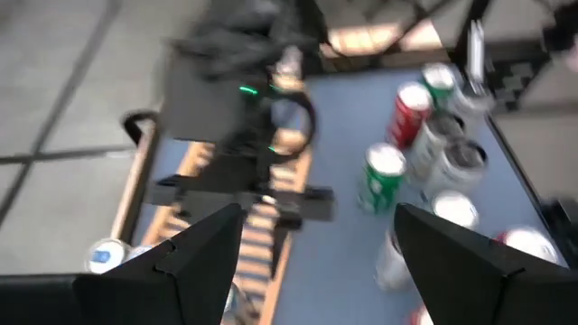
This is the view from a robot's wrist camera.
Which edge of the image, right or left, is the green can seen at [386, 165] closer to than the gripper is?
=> Right.
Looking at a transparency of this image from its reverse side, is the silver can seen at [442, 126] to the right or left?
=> Left.
